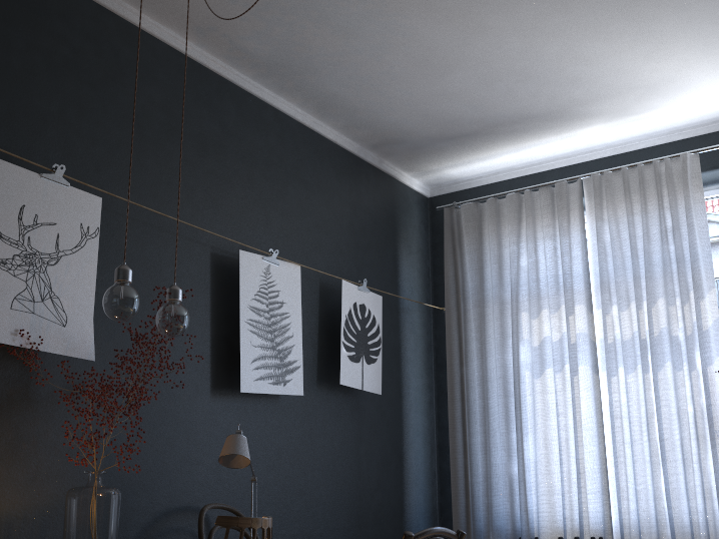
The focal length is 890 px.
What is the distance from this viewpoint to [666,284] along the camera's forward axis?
4.76m

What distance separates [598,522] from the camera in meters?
4.75

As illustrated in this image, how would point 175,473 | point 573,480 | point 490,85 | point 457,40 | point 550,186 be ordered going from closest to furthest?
point 175,473 → point 457,40 → point 490,85 → point 573,480 → point 550,186

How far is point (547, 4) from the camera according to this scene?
3870 mm

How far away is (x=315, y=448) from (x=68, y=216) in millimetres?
1844

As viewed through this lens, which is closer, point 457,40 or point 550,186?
point 457,40

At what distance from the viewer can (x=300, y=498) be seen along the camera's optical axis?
4353 millimetres

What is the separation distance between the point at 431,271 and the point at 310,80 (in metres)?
1.81

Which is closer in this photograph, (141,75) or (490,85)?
(141,75)

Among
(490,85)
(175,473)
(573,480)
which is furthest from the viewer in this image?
(573,480)

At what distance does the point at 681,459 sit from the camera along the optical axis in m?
4.56

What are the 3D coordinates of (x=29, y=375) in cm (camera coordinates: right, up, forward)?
(-118, -38, 318)

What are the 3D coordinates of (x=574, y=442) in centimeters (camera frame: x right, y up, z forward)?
(120, -97, 494)

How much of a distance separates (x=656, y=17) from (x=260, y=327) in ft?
7.49

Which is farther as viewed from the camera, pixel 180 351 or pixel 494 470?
pixel 494 470

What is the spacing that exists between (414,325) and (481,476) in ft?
3.35

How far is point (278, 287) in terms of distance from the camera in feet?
14.2

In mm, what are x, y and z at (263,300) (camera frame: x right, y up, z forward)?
(-453, -145, 4211)

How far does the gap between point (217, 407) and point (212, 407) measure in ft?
0.10

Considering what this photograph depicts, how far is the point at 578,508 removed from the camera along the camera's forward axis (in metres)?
4.84

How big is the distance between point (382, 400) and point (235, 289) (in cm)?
134

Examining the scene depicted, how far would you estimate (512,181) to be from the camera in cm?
568

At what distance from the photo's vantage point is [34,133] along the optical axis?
337 cm
